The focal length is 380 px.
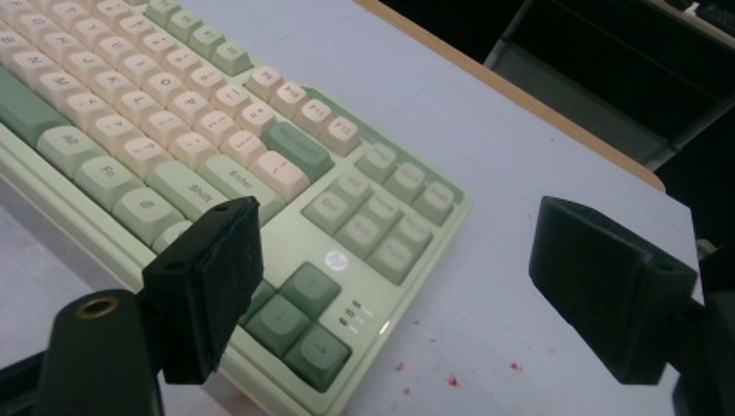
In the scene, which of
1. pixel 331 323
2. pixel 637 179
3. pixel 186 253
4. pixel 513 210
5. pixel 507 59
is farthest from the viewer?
pixel 507 59

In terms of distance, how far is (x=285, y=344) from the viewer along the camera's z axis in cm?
13.9

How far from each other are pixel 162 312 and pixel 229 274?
0.049 ft

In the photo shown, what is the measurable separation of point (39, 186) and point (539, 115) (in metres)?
0.462

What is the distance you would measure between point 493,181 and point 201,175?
0.215 meters

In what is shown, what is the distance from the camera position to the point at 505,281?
23.3 cm

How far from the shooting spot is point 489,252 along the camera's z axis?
0.245 m

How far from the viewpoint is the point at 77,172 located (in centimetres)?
15.5

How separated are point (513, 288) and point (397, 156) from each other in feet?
0.354

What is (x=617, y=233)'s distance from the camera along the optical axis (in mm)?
75

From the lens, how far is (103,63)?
194mm

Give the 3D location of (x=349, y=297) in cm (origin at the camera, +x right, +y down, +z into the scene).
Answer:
(-0.7, 3.8, 16.2)

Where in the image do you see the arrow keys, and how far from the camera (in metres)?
(297, 319), 0.142 metres

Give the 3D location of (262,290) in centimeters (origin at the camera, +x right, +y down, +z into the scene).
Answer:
(-4.1, 3.2, 14.7)

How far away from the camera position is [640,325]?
2.66 inches

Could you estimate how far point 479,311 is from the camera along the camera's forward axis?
0.211m

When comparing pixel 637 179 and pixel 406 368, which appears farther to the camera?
pixel 637 179

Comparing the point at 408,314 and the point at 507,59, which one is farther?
the point at 507,59
